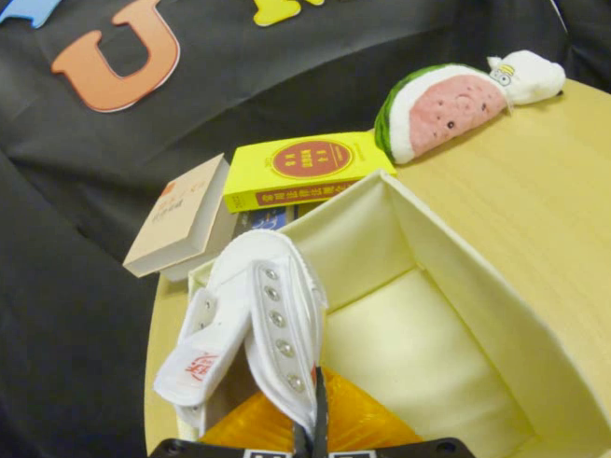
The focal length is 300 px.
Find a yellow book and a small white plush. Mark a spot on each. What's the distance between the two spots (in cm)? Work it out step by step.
Yellow book: at (296, 171), depth: about 45.0 cm
Small white plush: at (528, 76), depth: about 41.0 cm
Difference in the image plane: about 54.0 cm
Depth difference = 45.0 - 41.0 = 4.0 cm
Total distance = sqrt(difference in the image plane^2 + depth difference^2) = sqrt(54.0^2 + 4.0^2) = 54.1 cm
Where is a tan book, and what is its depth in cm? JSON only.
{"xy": [184, 236], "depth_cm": 39.2}
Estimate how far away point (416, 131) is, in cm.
44.2
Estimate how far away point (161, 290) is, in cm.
55.6
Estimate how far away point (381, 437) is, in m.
0.079
